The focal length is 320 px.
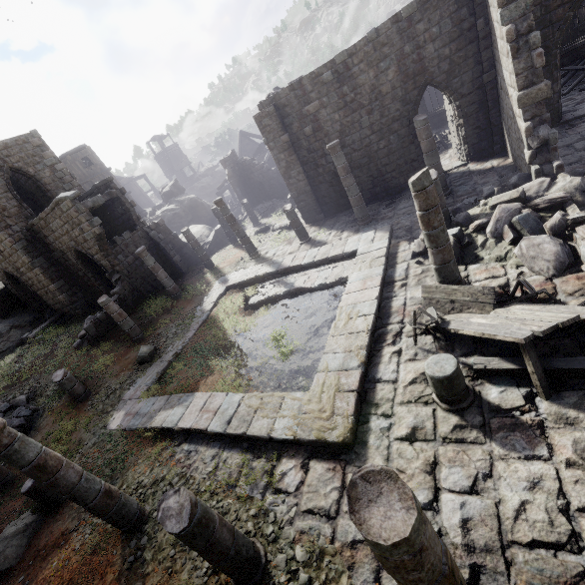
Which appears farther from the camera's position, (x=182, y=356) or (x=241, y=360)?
(x=182, y=356)

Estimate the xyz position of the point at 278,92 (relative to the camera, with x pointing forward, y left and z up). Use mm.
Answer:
(16010, 719, 9841)

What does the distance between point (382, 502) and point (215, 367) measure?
10081mm

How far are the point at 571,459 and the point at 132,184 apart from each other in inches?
2244

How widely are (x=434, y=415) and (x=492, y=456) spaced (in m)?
1.16

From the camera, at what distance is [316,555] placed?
5.18 meters

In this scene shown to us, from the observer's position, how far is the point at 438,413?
6.16 meters

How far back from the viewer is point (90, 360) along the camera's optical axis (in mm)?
15045

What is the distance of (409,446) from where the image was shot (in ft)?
19.4

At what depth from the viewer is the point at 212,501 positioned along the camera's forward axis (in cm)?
688

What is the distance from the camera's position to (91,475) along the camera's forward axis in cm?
669

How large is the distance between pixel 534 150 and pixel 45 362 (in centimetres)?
2211

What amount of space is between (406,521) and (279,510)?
4.85m

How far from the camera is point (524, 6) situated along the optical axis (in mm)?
8764

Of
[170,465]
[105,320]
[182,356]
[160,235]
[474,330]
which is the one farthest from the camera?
[160,235]

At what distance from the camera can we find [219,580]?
545 centimetres

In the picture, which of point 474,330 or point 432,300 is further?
point 432,300

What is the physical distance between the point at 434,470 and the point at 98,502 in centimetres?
675

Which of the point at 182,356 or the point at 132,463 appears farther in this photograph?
the point at 182,356

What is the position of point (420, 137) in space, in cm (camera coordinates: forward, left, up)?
(1274, -502, 606)

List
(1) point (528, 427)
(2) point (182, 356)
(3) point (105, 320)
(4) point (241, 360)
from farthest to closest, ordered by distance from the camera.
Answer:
(3) point (105, 320), (2) point (182, 356), (4) point (241, 360), (1) point (528, 427)

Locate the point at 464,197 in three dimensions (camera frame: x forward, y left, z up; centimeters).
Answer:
(1174, -624, 344)

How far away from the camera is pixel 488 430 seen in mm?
5487
